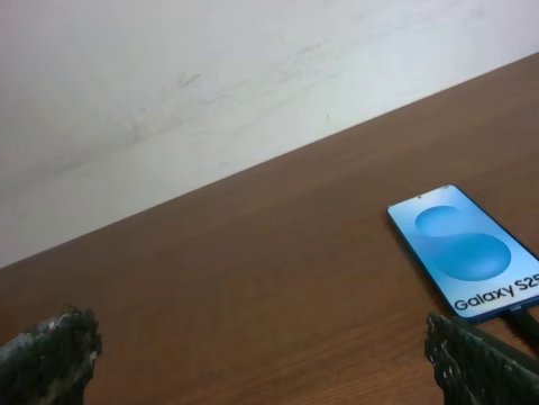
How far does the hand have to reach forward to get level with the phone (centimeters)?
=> 15.6
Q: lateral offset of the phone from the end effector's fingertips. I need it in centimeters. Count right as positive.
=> +16.8
